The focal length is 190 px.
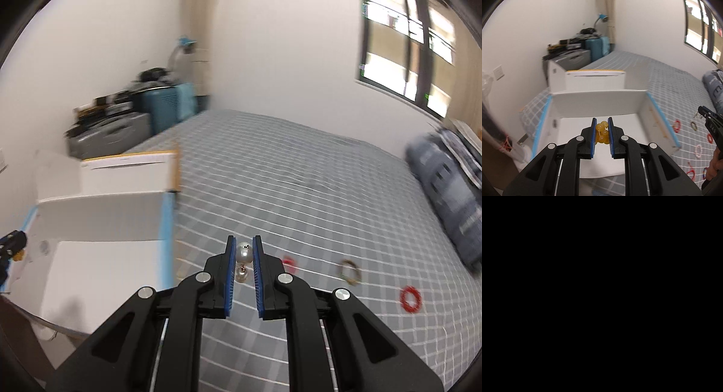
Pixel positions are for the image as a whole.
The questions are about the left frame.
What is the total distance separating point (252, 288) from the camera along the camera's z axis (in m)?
0.287

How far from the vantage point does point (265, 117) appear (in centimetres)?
110.6

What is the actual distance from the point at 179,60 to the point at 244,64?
0.497m

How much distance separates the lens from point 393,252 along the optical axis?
369mm

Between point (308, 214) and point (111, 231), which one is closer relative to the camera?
point (111, 231)

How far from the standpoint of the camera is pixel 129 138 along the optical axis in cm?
75.3

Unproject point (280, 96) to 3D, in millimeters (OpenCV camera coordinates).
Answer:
(212, -626, 1031)

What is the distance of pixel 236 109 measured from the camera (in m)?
1.177

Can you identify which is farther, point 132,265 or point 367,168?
point 367,168

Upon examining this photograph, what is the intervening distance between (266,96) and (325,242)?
100.0 cm

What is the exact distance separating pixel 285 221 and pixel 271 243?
3.26 inches

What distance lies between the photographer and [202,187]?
1.740ft

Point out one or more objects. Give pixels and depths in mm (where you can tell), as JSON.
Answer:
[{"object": "grey checked bed", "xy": [301, 187], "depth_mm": 599}, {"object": "red bead bracelet", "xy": [411, 299]}, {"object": "pearl earring", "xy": [244, 255], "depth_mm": 110}]

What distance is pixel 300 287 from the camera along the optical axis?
2.67 inches

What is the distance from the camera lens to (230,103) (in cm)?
116.9

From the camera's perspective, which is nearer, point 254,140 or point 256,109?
point 254,140

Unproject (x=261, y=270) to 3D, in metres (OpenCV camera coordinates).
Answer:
(0.007, 0.035, 0.083)

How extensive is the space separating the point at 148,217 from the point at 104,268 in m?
0.145
